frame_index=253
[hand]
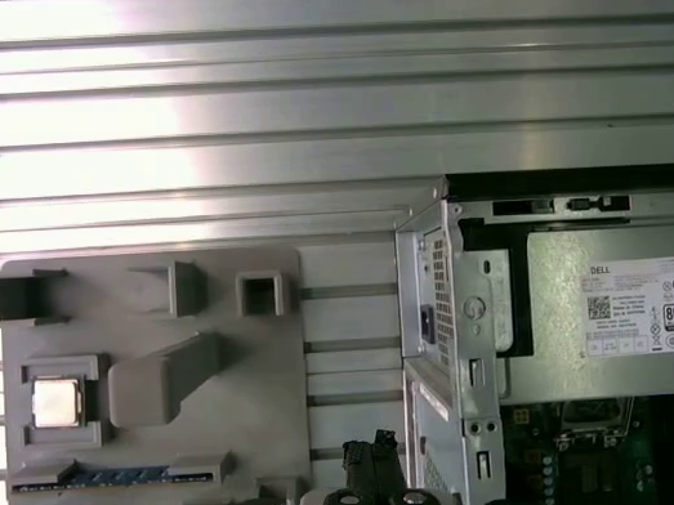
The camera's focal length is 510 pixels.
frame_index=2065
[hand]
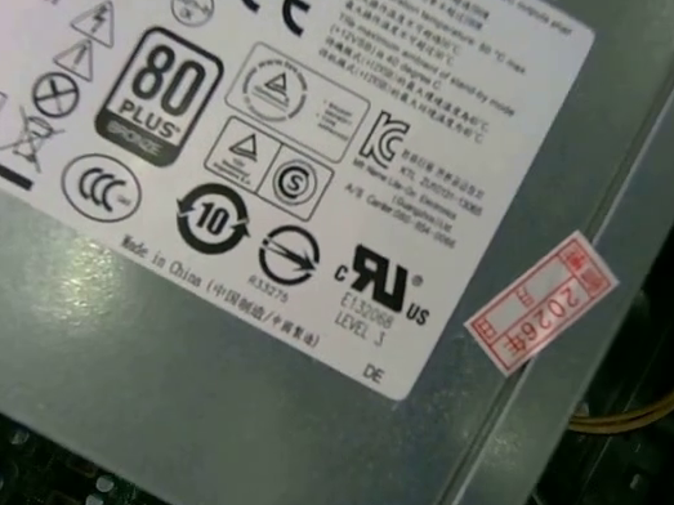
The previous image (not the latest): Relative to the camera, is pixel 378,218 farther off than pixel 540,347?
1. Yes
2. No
1
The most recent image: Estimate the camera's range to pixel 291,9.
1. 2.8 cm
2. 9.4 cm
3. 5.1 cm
3
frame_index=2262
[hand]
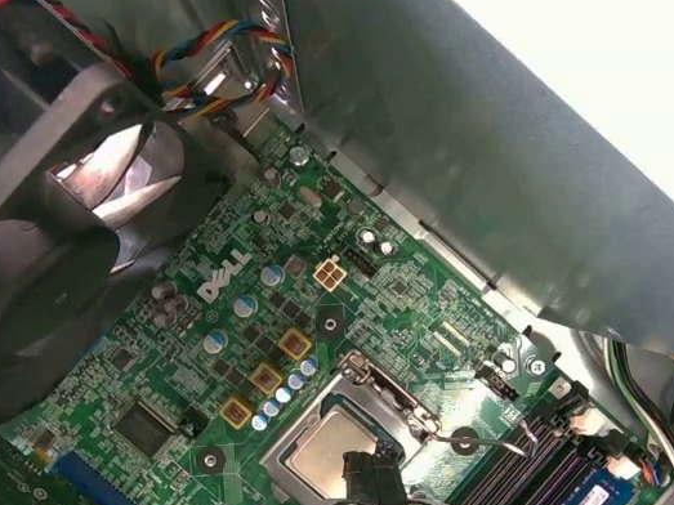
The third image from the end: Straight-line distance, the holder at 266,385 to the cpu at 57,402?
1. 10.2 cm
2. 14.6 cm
2
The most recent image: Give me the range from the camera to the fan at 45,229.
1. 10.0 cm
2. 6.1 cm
1
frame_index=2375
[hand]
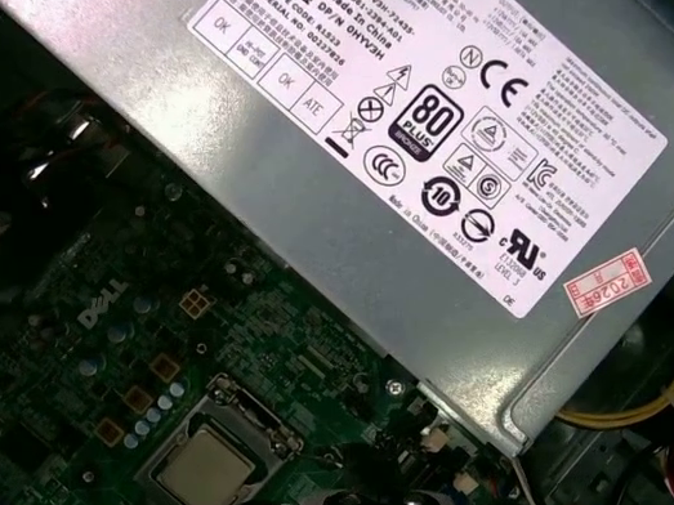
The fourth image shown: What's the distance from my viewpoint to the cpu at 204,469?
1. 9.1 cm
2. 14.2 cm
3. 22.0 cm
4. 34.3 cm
3
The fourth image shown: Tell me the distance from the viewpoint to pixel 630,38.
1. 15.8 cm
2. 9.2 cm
2
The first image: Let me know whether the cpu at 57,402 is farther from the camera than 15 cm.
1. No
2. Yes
2
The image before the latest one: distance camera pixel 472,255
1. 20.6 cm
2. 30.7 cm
1
